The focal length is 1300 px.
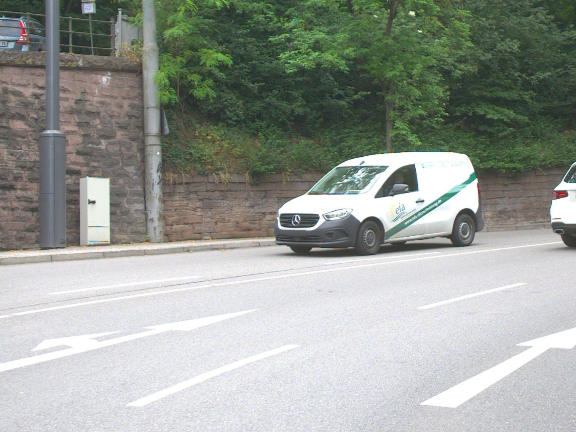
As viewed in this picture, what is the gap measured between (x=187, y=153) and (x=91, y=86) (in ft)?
9.89

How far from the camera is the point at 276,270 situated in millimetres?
19702

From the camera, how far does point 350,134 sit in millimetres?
33792

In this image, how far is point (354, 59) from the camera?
33.2 meters

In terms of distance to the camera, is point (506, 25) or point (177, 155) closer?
point (177, 155)

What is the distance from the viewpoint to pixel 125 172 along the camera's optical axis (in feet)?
92.1

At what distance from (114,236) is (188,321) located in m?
13.8

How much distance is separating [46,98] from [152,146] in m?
2.83

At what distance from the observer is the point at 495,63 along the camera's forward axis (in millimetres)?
36130

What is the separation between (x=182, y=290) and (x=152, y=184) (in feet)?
39.7

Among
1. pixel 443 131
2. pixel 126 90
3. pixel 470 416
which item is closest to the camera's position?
pixel 470 416

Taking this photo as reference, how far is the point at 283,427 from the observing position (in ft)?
26.9

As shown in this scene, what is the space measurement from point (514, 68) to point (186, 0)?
1034cm

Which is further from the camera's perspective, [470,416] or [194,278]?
[194,278]

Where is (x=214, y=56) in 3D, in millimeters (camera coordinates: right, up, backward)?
(-1690, 3626, -29816)

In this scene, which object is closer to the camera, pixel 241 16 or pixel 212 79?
pixel 212 79

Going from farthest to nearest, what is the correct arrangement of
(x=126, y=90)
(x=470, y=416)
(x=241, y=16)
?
(x=241, y=16) > (x=126, y=90) > (x=470, y=416)

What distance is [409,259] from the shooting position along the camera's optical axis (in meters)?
21.7

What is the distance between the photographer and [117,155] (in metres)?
28.0

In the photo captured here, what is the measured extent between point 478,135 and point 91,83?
1221cm

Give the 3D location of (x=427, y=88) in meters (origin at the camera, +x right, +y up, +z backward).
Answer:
(3.61, 3.28, -33.79)

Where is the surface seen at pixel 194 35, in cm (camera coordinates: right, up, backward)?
(-201, 385, -2803)

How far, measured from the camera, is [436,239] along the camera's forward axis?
23.9 meters
